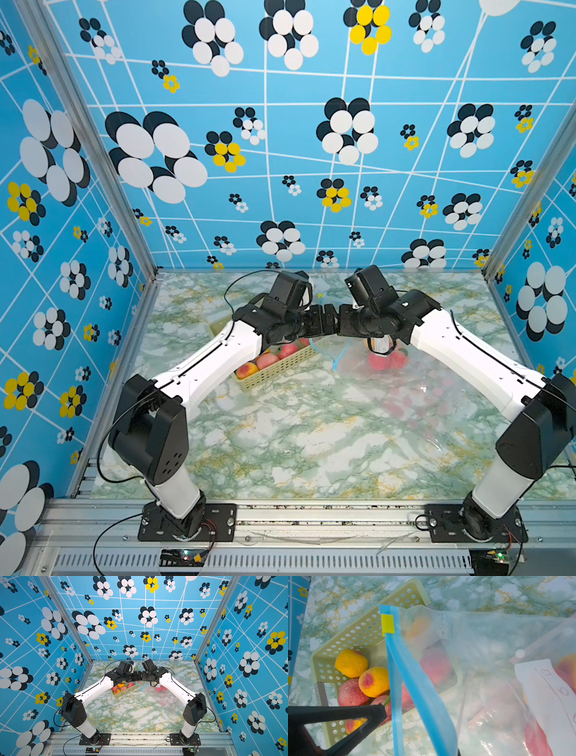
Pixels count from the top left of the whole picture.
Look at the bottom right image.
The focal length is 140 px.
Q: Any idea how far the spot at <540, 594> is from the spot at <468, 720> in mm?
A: Somewhere around 273 millimeters.
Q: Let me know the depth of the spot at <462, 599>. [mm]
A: Roughly 332 millimeters.
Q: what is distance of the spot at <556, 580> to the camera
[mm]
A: Approximately 269 millimeters.
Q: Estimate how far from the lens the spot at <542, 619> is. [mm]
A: The spot at <542, 619> sits about 263 millimeters away.
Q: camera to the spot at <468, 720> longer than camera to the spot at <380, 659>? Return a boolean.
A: false
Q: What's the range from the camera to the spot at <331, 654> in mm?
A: Around 371 millimeters.
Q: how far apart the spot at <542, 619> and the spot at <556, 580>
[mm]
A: Best guess: 81 millimeters.
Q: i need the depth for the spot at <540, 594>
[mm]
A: It's 275 millimeters away.
